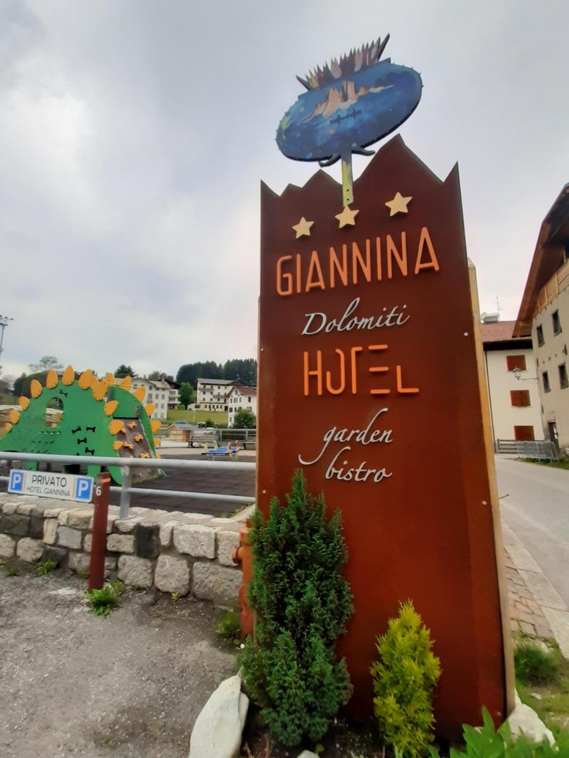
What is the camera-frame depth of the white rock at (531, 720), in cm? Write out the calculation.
Edge pixels: (514, 697), (554, 743)
True size across the view ≈ 27.3 cm
Apparent size = sqrt((554 - 514)^2 + (743 - 697)^2) = 61 px
Focal length ≈ 360 px
Depth = focal length * true size / apparent size = 360 * 27.3 / 61 = 161.1 cm
